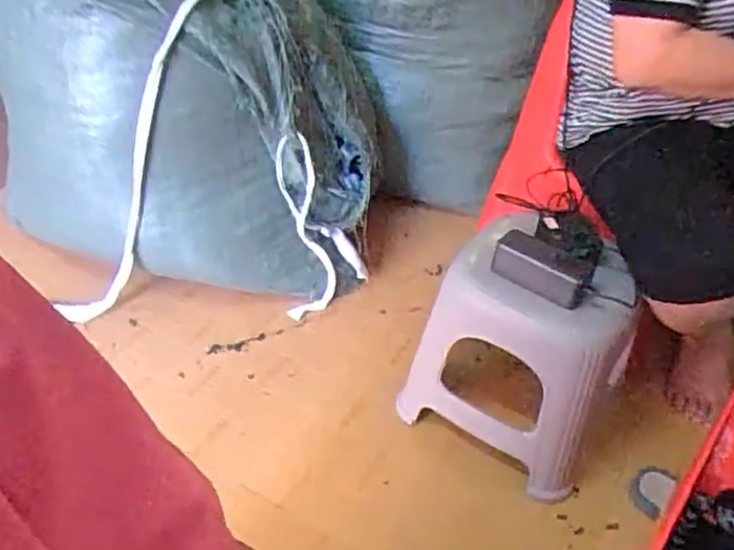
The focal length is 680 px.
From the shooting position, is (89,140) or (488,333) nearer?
(488,333)

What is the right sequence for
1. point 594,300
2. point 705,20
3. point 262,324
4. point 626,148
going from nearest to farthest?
point 594,300
point 705,20
point 626,148
point 262,324

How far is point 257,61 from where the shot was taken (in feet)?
3.873

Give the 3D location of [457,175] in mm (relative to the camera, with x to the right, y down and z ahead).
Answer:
(225, -246, 1685)

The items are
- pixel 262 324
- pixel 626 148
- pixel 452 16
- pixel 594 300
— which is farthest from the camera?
pixel 452 16

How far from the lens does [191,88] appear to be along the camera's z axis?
116.3 cm

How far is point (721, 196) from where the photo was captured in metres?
1.180

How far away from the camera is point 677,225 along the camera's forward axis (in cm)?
124.6

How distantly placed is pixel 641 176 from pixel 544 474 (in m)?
0.539

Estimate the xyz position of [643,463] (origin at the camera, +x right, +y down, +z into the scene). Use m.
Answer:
(0.467, 0.318, 1.149)

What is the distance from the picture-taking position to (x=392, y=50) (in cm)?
161.2

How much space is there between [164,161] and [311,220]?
32.1 centimetres

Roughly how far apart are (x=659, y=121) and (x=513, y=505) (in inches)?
26.09

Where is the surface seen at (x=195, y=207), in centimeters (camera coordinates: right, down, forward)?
(-30.6, -12.1, 121.5)

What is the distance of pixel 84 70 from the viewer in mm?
1120

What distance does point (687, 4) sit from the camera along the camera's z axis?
103.2 centimetres

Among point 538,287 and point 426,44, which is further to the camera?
point 426,44

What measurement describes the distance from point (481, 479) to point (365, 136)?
0.704 meters

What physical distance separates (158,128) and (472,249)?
574 millimetres

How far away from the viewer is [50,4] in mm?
1087

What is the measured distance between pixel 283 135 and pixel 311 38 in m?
0.224

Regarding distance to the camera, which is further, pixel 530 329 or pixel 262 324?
pixel 262 324

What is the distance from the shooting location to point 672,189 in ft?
3.921
